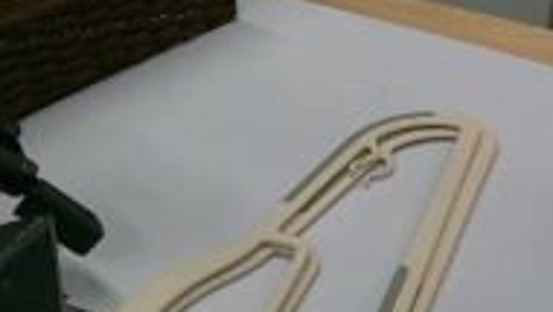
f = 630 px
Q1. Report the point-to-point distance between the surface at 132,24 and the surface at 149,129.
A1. about 106 mm

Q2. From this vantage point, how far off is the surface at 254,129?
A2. about 416 mm

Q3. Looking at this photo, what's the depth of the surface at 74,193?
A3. about 379 mm

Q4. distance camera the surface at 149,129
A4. about 429 mm

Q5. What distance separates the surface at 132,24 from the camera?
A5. about 492 mm

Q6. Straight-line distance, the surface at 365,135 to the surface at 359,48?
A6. about 127 mm

